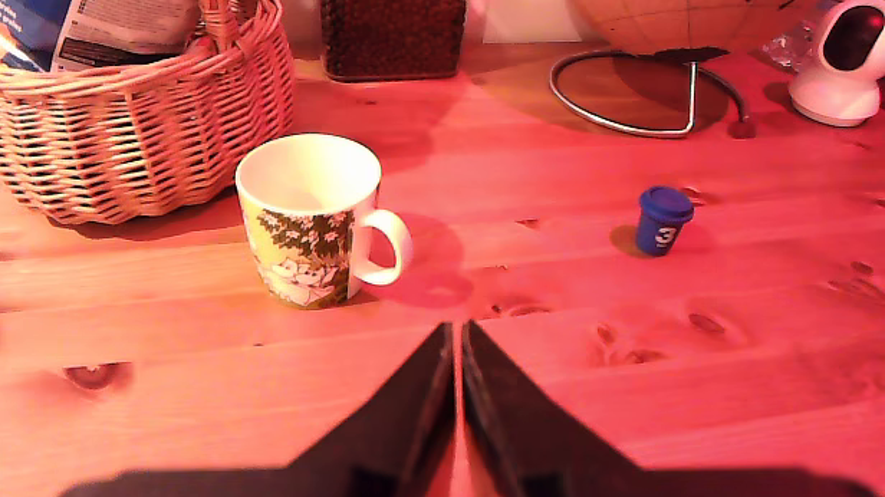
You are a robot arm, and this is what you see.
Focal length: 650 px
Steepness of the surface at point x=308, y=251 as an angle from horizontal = 85°
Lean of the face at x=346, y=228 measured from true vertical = 1°
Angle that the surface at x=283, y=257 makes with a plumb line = 5°
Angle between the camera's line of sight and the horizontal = 41°
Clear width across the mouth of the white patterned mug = 3.1 inches
